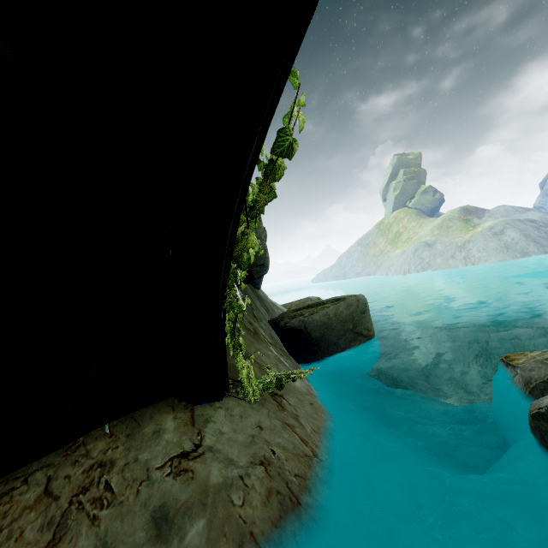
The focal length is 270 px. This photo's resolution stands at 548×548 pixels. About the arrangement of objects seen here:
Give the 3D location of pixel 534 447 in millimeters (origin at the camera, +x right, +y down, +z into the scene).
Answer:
(3671, 2441, 3857)

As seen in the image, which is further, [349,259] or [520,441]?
[349,259]

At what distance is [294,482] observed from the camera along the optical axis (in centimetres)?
324

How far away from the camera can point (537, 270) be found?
25984mm

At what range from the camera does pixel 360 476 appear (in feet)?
12.2

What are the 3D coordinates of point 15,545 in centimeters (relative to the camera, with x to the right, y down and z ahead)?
(-256, 269, 271)

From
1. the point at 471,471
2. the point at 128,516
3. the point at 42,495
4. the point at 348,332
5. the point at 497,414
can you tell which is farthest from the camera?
the point at 348,332

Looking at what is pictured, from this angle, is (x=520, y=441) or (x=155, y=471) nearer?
(x=155, y=471)

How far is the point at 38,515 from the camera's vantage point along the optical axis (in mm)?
2910

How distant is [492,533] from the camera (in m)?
2.83

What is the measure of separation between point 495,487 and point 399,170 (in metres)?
70.0

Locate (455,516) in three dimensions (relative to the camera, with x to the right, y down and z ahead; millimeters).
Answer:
(2044, 2727, 3078)

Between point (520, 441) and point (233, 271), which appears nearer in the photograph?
point (233, 271)

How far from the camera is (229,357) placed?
506 cm

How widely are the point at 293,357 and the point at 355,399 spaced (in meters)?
2.25

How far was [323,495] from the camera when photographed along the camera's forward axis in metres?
3.27

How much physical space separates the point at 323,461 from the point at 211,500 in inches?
62.0

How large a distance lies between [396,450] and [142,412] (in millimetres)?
4110

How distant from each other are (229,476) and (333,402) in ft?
11.7

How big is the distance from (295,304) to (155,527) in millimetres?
11418

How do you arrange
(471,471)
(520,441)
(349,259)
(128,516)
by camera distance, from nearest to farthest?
1. (128,516)
2. (520,441)
3. (471,471)
4. (349,259)

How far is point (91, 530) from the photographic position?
276cm

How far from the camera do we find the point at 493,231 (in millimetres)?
31562
